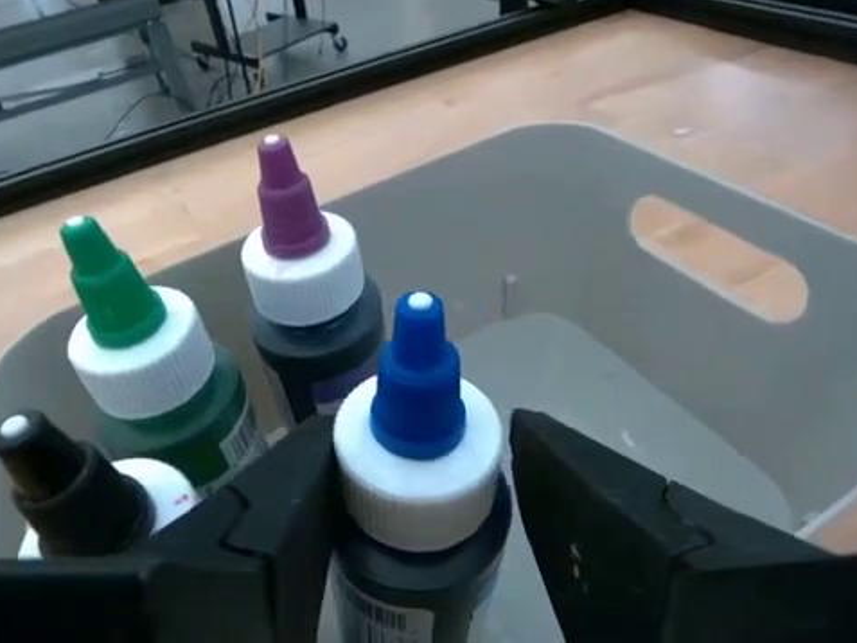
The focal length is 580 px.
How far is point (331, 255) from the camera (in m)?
0.13
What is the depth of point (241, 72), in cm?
293.4
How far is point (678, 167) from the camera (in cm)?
16.6
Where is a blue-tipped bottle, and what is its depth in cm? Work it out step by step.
Location: (421, 442)
Opposite edges: (340, 466), (500, 466)
Span in the image = 500 - 340 = 160 px
Actual span ≈ 2.4 cm
Distance = focal length · actual span / span in the image = 580 · 2.4 / 160 = 8.7 cm
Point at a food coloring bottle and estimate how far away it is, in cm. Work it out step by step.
Location: (317, 318)
Opposite edges: (251, 293), (359, 253)
Span in the image = √((359 - 251)² + (293 - 253)²) = 115 px
Actual span ≈ 2.7 cm
Distance = focal length · actual span / span in the image = 580 · 2.7 / 115 = 13.6 cm
